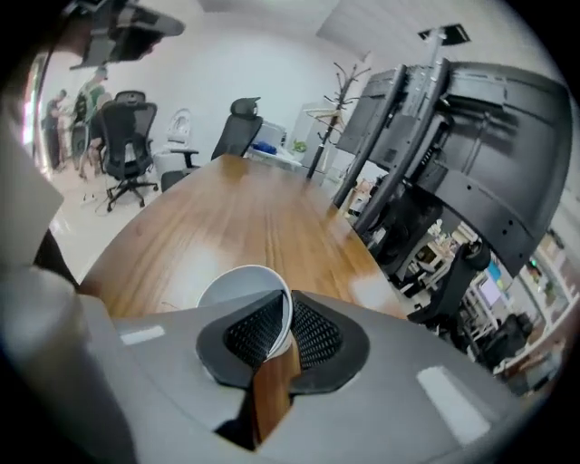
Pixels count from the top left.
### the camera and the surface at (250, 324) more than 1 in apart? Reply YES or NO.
YES.

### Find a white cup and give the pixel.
(238, 289)

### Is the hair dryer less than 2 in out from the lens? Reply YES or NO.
No hair dryer in view.

